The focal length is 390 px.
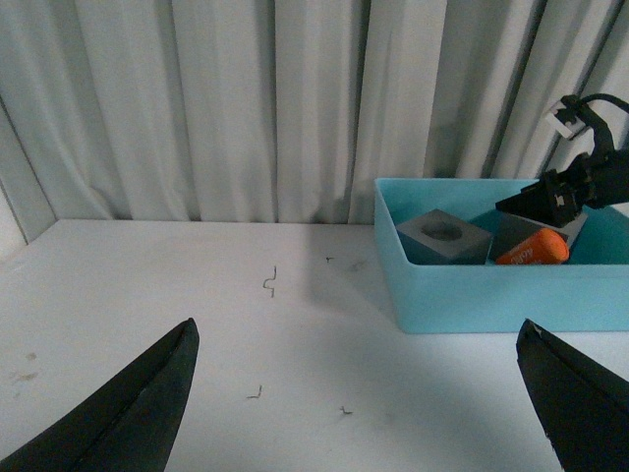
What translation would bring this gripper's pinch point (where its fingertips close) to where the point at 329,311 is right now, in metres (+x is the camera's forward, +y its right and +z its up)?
(0.393, 0.011, -0.066)

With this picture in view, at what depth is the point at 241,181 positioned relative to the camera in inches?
24.59

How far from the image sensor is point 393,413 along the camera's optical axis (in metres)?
0.372

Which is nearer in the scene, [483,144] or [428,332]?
[428,332]

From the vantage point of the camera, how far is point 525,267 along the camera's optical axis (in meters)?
0.401

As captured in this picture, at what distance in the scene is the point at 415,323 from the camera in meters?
0.451

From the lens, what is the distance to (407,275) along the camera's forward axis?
41.6 centimetres

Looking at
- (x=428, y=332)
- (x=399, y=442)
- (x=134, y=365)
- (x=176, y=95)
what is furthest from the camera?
(x=176, y=95)

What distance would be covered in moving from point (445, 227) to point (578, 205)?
15.0 centimetres

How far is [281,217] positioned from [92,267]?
296 millimetres

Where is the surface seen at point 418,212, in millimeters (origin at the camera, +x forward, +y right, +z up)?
(626, 166, 46)

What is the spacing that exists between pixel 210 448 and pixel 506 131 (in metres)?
0.582

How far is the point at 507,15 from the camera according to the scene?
500 millimetres

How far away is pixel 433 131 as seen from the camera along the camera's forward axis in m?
0.598

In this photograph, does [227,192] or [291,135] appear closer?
[291,135]

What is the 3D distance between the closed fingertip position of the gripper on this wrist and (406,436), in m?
0.304

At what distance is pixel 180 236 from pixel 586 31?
25.29 inches

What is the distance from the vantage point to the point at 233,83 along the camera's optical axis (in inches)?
21.02

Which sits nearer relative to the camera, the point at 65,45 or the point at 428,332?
the point at 428,332

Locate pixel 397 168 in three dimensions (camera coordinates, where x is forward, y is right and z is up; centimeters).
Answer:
(61.2, 13.0, 11.4)

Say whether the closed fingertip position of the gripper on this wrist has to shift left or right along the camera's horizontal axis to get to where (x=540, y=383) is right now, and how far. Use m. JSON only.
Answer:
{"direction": "right", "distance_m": 0.044}

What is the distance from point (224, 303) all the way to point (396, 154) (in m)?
0.334

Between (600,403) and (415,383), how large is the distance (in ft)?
1.155

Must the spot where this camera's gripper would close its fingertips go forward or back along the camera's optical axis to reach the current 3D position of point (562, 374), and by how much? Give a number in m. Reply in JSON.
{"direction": "back", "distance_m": 0.019}

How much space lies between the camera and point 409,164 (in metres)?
0.611

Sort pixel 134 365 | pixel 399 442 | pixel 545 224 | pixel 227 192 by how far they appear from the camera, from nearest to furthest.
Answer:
pixel 134 365 → pixel 399 442 → pixel 545 224 → pixel 227 192

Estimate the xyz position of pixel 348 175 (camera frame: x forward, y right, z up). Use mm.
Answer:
(632, 55, 106)
